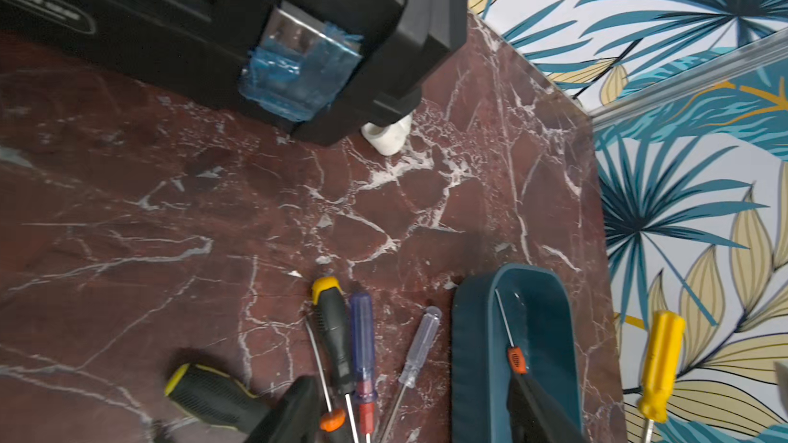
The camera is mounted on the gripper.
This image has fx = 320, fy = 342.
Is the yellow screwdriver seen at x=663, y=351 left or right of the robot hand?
Hmm, right.

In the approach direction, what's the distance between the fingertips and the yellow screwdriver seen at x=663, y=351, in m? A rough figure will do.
About 0.09 m, forward only.

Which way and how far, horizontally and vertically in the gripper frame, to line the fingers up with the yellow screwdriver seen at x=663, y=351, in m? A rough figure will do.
The gripper should go 0.17 m right and 0.09 m down.

